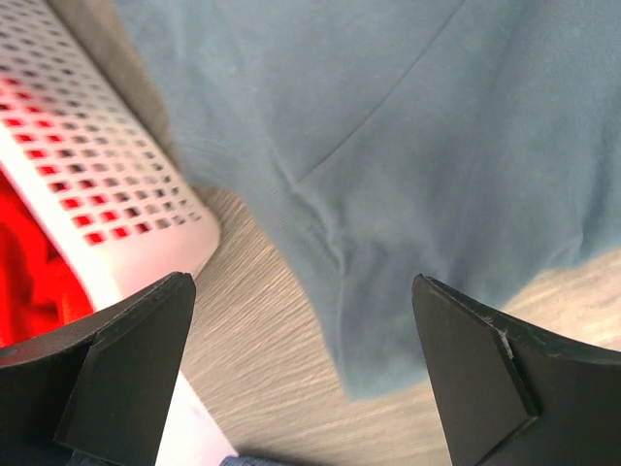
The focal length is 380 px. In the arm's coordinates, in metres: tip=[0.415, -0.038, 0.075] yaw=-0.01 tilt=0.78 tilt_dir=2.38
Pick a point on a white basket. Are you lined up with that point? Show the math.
White basket: at (116, 185)
Where the gripper would land, going straight down: (373, 234)
Offset right in the image: about -0.126 m
Offset up in the image: about 0.020 m
Image right, in the arm's axes = (cos(yaw), sin(yaw)) = (cos(-0.01), sin(-0.01)) = (1.000, -0.010)
Image up, in the arm's axes = (-sin(yaw), cos(yaw)) = (0.010, 1.000)
Move = offset right * image right + offset up * image up = -0.126 * (1.000, -0.010) + 0.020 * (0.010, 1.000) = (-0.126, 0.021) m
Goal = tip + move = (0.415, -0.038) + (-0.126, 0.021) = (0.289, -0.017) m
Distance to move = sqrt((-0.126)^2 + 0.021^2) = 0.128 m
Lined up (within 0.02 m)? 0.128 >= 0.02, so no
